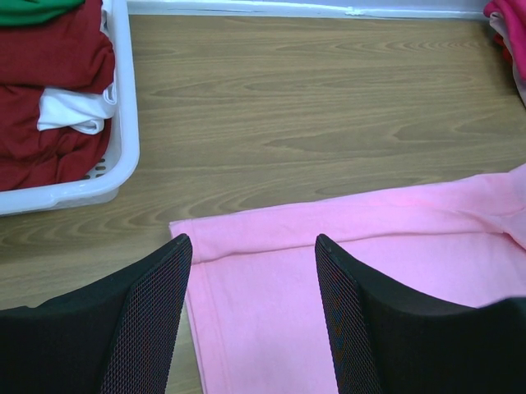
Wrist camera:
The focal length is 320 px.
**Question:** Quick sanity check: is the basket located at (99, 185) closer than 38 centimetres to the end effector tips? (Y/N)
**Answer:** Y

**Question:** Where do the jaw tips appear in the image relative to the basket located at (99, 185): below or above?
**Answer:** In the image, the jaw tips are below the basket located at (99, 185).

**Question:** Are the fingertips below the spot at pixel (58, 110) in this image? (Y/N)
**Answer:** Y.

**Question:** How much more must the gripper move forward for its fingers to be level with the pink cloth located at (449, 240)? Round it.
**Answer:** 14 centimetres ahead.

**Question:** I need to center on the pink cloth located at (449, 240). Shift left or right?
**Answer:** Pretty sure it's right.

